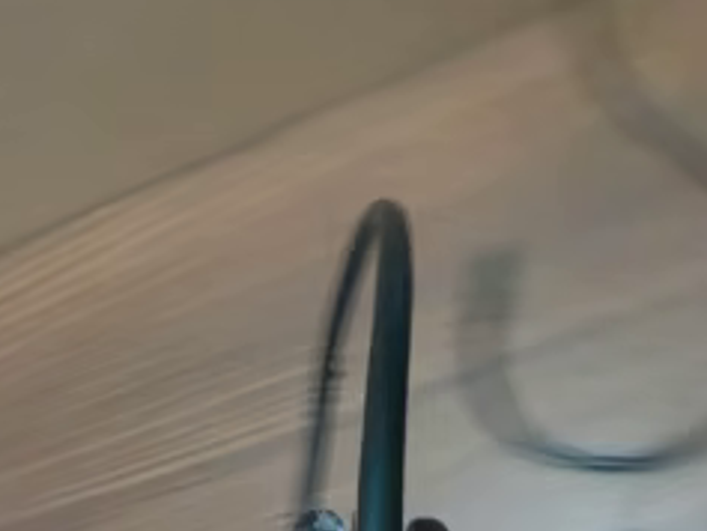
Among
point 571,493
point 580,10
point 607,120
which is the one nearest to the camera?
point 571,493

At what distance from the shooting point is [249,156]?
1.716 feet

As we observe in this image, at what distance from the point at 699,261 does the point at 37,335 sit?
0.335 meters

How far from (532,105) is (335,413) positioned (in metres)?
0.178

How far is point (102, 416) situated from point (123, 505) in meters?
0.049

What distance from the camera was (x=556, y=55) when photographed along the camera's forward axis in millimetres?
482

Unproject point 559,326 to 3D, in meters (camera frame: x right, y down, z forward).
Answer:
(0.089, 0.026, 0.416)

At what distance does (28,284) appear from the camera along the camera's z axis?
538 mm

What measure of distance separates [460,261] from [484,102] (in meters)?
0.089

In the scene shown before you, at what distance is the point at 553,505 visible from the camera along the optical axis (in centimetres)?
38.2

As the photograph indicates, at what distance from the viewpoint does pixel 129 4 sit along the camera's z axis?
0.433 m

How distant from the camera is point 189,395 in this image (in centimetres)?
46.7

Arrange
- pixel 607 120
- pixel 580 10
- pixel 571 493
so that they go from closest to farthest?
pixel 571 493
pixel 607 120
pixel 580 10

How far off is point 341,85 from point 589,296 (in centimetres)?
17.5

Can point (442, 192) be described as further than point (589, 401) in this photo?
Yes

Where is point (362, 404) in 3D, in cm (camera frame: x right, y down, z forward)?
(0.5, 6.1, 43.3)

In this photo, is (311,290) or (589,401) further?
(311,290)

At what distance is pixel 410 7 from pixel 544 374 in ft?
0.624

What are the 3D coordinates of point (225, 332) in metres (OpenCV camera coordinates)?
(-0.062, 0.032, 0.476)

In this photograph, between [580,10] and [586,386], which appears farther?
[580,10]

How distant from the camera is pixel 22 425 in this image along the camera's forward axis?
1.622 ft

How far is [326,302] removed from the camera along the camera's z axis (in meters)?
0.463

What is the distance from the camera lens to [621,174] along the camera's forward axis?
438 millimetres
